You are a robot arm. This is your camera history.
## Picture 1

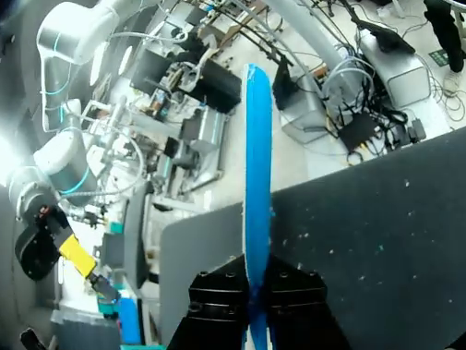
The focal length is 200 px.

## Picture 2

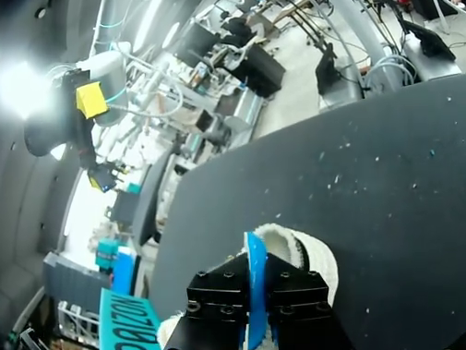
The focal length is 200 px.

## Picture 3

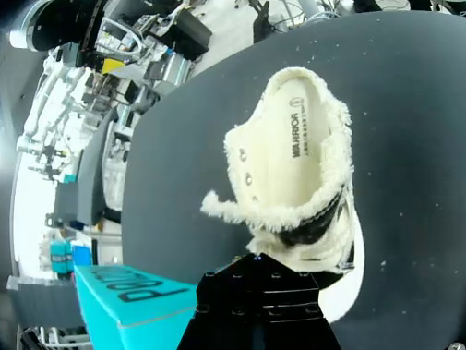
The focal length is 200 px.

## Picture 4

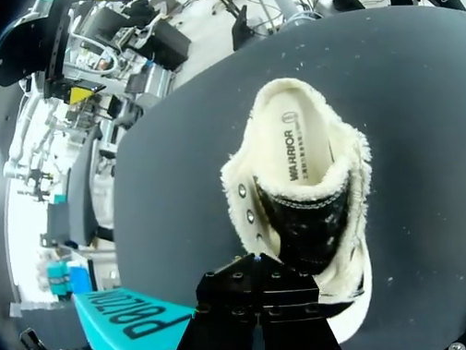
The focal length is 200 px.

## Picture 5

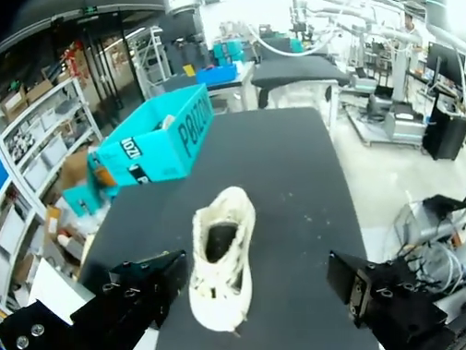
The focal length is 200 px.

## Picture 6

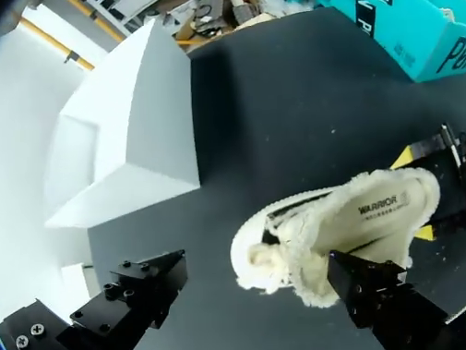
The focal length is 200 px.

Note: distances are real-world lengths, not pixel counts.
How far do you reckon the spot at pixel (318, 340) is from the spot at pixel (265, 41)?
20.3 inches
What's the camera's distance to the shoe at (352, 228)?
7.0 inches
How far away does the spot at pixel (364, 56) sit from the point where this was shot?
9.3 inches
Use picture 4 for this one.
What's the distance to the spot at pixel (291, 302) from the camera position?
2.6 inches
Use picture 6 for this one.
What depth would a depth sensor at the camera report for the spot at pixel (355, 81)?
9.3 inches
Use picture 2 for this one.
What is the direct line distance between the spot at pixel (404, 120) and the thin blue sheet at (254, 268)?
7.1 inches
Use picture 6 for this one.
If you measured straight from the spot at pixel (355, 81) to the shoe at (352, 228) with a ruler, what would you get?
8.8 inches
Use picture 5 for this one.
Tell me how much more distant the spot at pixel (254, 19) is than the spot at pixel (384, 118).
68.2 inches
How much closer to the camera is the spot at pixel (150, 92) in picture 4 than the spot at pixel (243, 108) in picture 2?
10.6 inches
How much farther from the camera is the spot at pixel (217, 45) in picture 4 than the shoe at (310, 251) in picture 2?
59.4 inches
